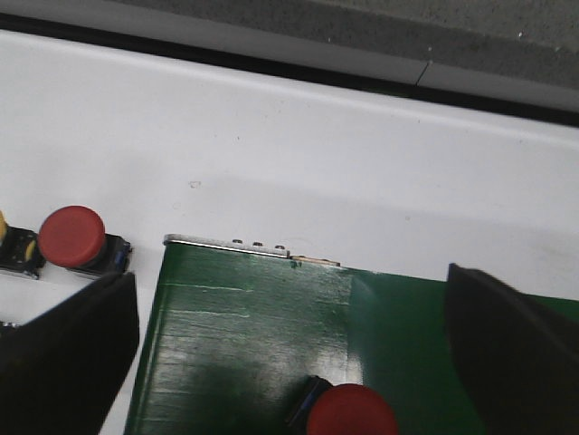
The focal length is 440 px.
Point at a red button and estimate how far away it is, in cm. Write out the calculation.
Position in the image: (71, 235)
Edge pixels: (71, 206), (71, 266)
Apparent size = 266 − 206 = 60 px
Actual size ≈ 3.7 cm
Distance = focal length × actual size ÷ apparent size = 440 × 3.7 ÷ 60 = 27.1 cm
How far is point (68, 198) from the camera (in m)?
0.35
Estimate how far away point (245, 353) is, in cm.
25.8
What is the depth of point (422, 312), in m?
0.28
